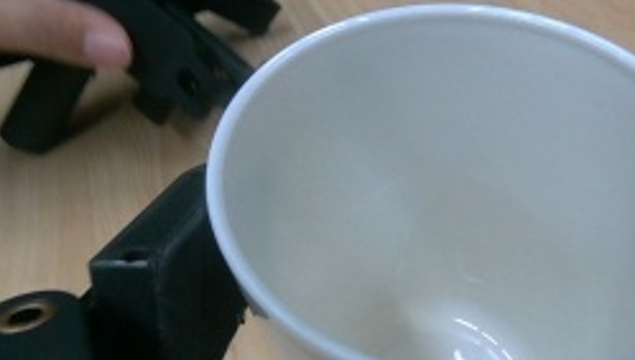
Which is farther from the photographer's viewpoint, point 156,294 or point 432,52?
point 432,52

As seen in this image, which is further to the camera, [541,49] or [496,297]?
[496,297]

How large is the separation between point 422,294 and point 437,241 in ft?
0.06

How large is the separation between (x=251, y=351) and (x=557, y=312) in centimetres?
11.8

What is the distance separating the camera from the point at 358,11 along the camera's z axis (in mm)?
347

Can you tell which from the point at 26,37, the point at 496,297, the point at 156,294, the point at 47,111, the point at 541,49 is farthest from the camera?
the point at 47,111

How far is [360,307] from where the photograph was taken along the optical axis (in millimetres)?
135

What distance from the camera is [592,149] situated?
91 millimetres

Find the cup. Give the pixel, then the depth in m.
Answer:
(475, 231), 0.129 m

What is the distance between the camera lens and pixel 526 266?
124mm

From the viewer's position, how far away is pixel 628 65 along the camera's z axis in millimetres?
81

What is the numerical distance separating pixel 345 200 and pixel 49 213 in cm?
19.4

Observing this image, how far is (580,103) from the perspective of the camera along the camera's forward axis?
0.09 m

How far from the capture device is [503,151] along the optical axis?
0.11 m

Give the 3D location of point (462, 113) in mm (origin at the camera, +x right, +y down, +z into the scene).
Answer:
(29, -13, 108)

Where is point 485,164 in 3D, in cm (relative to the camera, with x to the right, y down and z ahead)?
(3.6, -0.3, 11.5)

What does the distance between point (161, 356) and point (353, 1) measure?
0.32 m

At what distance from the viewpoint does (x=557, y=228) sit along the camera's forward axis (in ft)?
0.36
